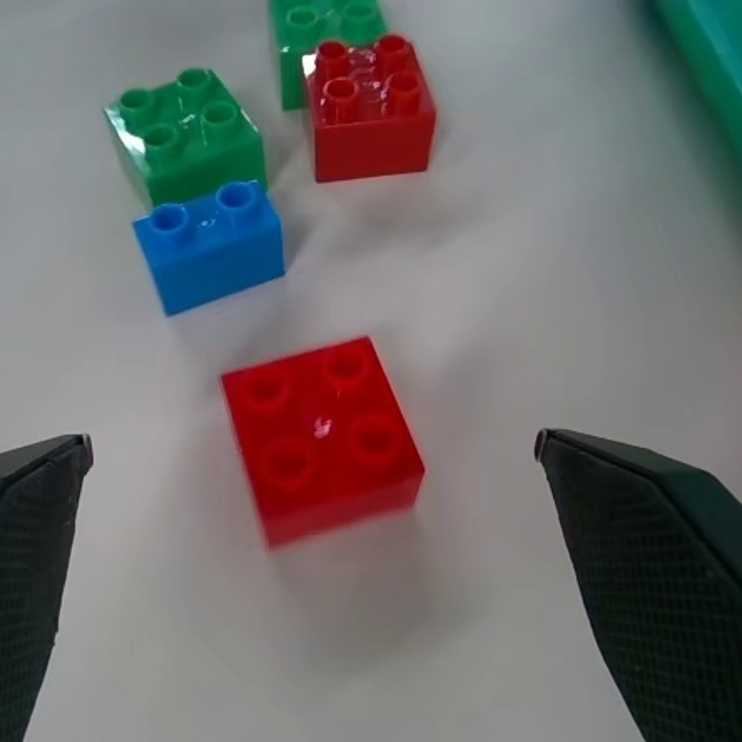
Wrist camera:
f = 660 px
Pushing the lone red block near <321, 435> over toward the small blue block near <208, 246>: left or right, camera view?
left
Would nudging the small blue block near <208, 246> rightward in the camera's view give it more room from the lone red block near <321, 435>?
no
